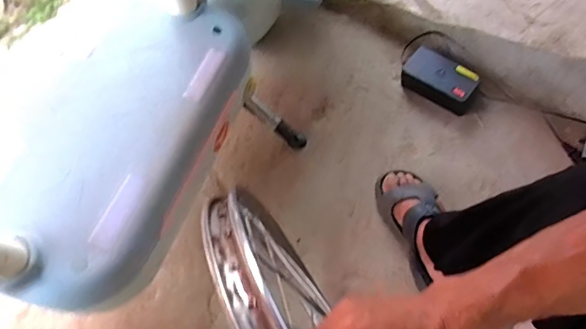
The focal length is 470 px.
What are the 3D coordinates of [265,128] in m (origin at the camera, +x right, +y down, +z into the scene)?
(-0.053, -0.078, 1.027)

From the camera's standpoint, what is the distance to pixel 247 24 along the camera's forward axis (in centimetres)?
91.6

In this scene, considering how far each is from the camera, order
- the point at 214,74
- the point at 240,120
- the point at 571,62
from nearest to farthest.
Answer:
1. the point at 214,74
2. the point at 571,62
3. the point at 240,120

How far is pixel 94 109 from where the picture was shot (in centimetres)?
74.4

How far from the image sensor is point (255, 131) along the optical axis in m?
1.035

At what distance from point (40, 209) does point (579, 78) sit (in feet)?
3.114

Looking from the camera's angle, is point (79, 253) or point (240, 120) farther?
point (240, 120)

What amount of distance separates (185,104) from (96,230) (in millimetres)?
207

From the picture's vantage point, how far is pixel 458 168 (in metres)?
0.923

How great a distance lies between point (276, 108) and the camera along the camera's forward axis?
1068mm

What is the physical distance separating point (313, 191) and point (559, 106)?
567 mm

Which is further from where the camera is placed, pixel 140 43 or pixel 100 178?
pixel 140 43

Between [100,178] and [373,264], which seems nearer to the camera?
[100,178]

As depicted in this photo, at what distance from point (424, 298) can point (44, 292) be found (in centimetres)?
49.4

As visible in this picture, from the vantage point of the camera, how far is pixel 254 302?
38.0 centimetres

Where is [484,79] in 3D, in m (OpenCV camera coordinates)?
(0.442, -0.197, 1.012)

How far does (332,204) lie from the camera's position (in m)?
0.963

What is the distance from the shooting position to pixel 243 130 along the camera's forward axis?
3.421ft

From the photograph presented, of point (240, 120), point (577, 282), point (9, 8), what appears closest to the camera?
point (577, 282)

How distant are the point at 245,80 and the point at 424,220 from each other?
398mm

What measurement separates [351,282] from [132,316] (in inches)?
15.73

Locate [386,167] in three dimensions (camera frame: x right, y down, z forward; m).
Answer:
(0.197, 0.005, 0.946)

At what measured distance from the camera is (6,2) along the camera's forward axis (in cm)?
157.7
